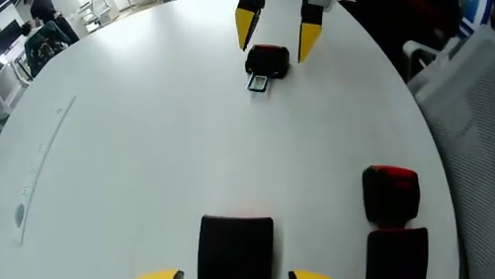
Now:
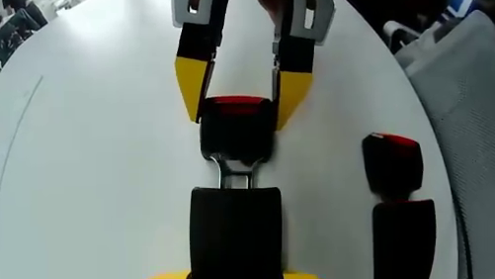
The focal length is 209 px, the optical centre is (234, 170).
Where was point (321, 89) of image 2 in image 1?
[331, 121]
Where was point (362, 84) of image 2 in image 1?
[371, 115]
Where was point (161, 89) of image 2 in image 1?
[186, 115]
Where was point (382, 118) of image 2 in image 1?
[388, 148]
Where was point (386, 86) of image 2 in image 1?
[396, 116]
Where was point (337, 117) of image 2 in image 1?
[343, 148]
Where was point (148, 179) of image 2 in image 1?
[170, 195]
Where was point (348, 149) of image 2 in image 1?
[348, 180]
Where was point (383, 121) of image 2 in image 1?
[389, 151]
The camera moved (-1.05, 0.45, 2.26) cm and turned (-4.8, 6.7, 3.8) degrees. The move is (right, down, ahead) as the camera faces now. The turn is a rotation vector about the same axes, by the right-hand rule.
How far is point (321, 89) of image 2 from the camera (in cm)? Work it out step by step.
Same point in image 1: (331, 121)
Lens distortion: too large to triangulate
Depth ≈ 17.3 cm
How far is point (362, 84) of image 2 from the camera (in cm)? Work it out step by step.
Same point in image 1: (371, 115)
Lens distortion: too large to triangulate
Depth ≈ 17.7 cm
